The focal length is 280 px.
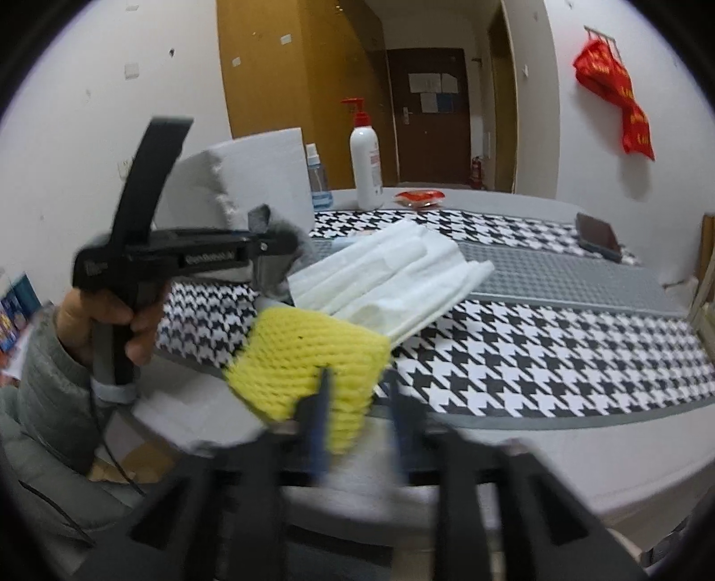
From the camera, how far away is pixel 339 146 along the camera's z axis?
1623 millimetres

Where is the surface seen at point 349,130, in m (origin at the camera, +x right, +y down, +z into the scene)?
(-0.063, -1.300, 1.758)

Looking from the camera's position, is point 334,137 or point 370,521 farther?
point 334,137

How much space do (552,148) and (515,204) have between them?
1.046 metres

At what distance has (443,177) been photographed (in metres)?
3.472

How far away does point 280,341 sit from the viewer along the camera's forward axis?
6.01 inches

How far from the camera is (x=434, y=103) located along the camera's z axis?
2843 mm

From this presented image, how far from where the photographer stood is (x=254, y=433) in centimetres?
15.0

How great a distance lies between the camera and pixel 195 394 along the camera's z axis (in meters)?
0.177

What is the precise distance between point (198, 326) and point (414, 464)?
10.06 inches

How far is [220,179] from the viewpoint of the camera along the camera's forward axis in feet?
0.747

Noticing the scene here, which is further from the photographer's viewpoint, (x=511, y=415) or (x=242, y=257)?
(x=242, y=257)

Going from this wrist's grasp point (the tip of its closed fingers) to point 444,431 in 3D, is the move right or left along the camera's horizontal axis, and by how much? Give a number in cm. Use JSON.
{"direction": "right", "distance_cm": 2.7}

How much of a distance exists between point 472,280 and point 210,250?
0.175 metres

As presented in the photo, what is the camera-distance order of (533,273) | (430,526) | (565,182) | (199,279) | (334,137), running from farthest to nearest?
1. (334,137)
2. (565,182)
3. (199,279)
4. (533,273)
5. (430,526)

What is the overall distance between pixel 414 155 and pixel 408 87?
1.035 metres

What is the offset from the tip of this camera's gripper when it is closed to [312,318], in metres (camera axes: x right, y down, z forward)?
(-0.027, -0.028, 0.024)

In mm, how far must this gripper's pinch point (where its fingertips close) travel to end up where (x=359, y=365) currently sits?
7

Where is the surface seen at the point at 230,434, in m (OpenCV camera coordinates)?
(-0.083, 0.085, 0.150)

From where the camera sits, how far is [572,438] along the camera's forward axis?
11.3 centimetres

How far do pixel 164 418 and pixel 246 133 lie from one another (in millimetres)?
1754

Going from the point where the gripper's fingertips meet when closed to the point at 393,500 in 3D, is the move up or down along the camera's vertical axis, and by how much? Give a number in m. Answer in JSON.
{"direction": "down", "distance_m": 0.063}

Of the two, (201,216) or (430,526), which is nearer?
(430,526)

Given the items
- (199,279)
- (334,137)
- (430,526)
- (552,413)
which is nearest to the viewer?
(430,526)

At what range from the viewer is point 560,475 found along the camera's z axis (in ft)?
0.322

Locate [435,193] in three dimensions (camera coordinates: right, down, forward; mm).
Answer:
(131, -188, 426)

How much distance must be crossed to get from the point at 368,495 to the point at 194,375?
167 mm
